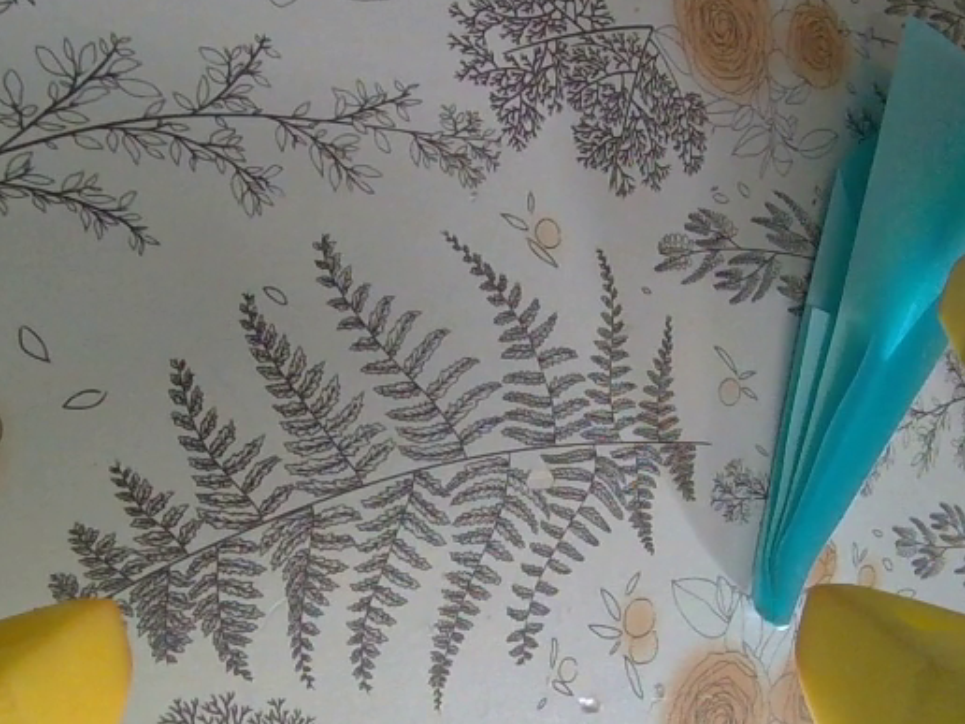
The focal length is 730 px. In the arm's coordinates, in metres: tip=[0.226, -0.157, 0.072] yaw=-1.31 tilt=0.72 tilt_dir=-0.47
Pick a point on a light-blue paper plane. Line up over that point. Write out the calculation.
Light-blue paper plane: at (930, 191)
Where the gripper would land: (310, 553)
Error right in the image ≈ 0.192 m
Error up in the image ≈ 0.094 m
Image right, in the arm's axes = (cos(yaw), sin(yaw)) = (cos(-1.31), sin(-1.31)) = (0.258, -0.966)
Image up, in the arm's axes = (-sin(yaw), cos(yaw)) = (0.966, 0.258)
Move = error right · image right + error up · image up = 0.192 · (0.258, -0.966) + 0.094 · (0.966, 0.258) = (0.140, -0.161) m
Goal = tip + move = (0.226, -0.157) + (0.140, -0.161) = (0.366, -0.318) m
Distance to move = √(0.140² + (-0.161)²) = 0.213 m
Already lined up (within 0.02 m)? 0.213 ≥ 0.02, so no
